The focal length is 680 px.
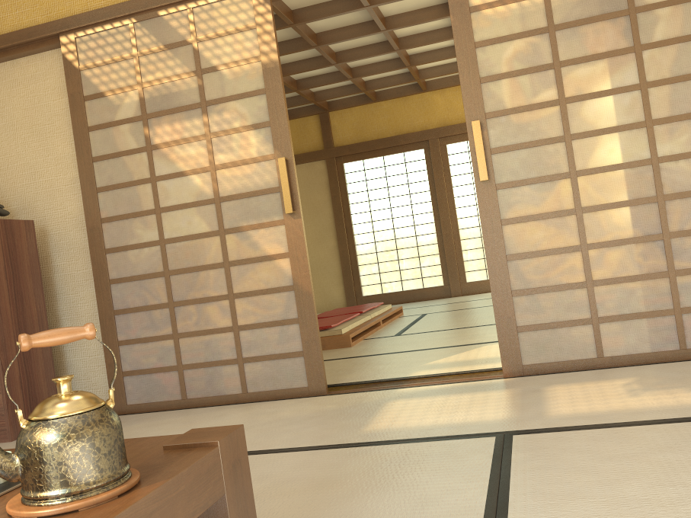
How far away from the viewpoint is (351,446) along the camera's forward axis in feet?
8.24

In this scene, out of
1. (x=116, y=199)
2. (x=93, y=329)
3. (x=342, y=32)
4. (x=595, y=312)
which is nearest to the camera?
(x=93, y=329)

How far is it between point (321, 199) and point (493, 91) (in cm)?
661

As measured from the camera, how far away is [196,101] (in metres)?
3.79

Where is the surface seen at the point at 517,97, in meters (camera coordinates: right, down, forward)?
(0.86, -0.80, 3.34)

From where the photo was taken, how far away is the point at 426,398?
3139 millimetres

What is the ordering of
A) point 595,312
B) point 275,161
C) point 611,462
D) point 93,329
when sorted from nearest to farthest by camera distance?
point 93,329 < point 611,462 < point 595,312 < point 275,161

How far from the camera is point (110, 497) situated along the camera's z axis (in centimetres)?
113

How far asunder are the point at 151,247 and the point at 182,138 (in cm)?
65

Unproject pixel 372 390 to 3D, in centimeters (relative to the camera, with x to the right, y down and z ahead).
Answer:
(14, 69, 353)

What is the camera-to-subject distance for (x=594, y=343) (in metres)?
3.28

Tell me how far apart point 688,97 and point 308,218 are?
281 inches

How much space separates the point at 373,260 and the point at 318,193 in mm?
1283

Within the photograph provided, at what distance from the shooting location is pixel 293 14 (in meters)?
6.14

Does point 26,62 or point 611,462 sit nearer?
point 611,462

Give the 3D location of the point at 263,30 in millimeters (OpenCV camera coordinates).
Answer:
(-441, -1241, 3659)

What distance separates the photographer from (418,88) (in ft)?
30.8

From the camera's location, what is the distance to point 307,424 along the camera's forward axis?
117 inches

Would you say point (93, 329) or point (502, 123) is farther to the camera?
point (502, 123)

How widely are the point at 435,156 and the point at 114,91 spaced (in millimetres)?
6072

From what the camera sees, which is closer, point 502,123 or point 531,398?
point 531,398

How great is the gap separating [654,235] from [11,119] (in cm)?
376

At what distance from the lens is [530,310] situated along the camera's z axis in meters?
3.35
